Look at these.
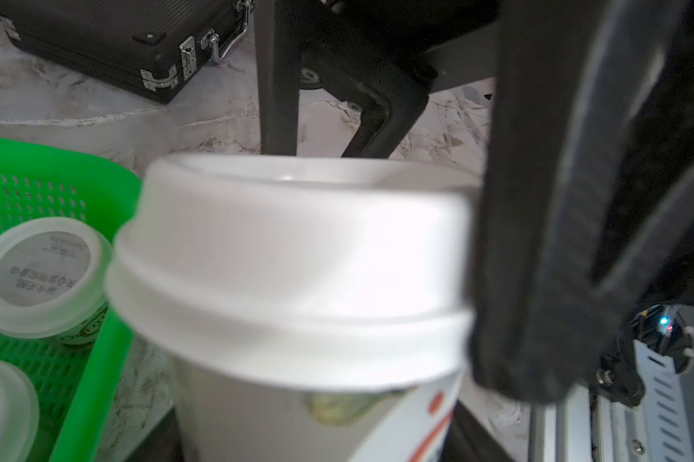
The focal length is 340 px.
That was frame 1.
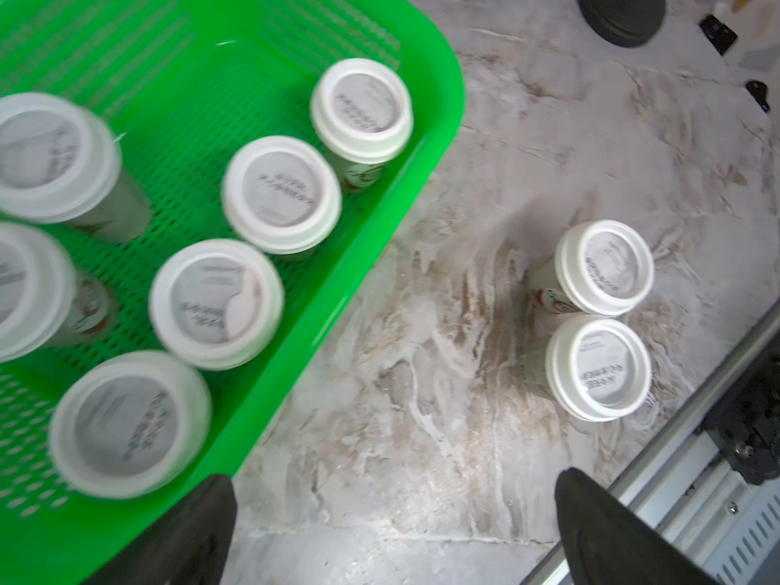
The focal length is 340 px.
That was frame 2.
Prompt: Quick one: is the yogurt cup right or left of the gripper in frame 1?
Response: left

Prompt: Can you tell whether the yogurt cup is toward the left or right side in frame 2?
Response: left

